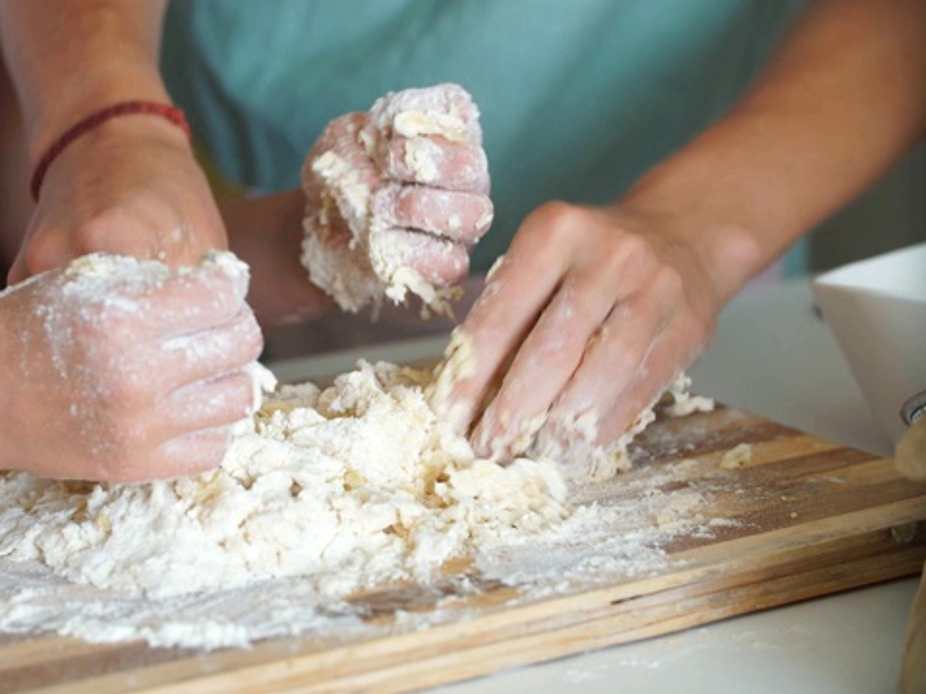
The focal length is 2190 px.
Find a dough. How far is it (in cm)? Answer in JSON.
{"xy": [283, 501], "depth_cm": 58.5}
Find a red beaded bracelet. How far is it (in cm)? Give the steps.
Position in the image: (99, 120)
Edge pixels: (33, 171), (180, 109)
Span in the image = sqrt((180 - 33)**2 + (171 - 109)**2) = 160 px
True span ~ 5.2 cm
Depth = focal length * true span / span in the image = 2190 * 5.2 / 160 = 71.2 cm
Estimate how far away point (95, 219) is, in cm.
64.5
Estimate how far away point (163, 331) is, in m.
0.56
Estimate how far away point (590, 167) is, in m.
0.88
